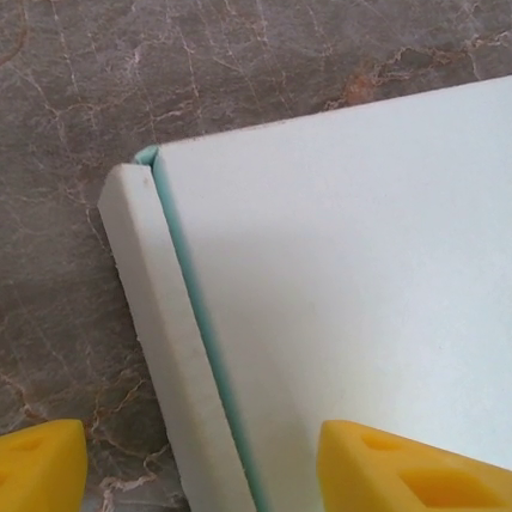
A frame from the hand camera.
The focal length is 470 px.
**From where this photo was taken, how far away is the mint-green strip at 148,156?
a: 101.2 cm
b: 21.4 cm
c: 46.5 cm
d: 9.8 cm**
d

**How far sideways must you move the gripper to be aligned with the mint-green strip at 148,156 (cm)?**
left: 1.1 cm

